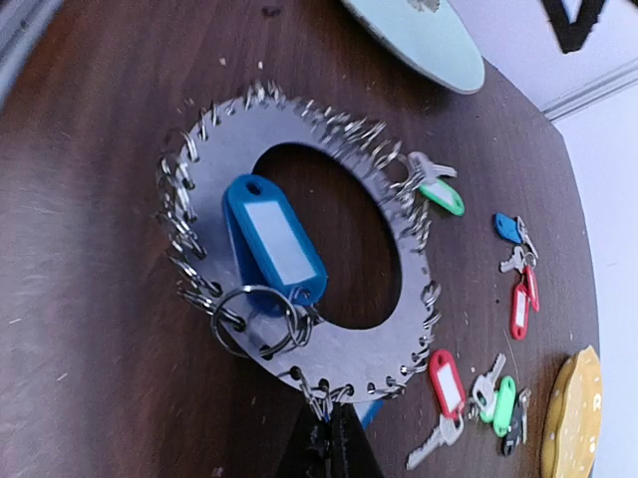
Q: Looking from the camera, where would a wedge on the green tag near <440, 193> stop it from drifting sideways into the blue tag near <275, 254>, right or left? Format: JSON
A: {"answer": "left"}
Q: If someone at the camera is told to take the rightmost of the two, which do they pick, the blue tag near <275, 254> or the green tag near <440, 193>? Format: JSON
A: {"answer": "the green tag"}
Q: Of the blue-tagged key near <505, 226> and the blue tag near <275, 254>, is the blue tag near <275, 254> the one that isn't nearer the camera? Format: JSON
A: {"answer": "no"}
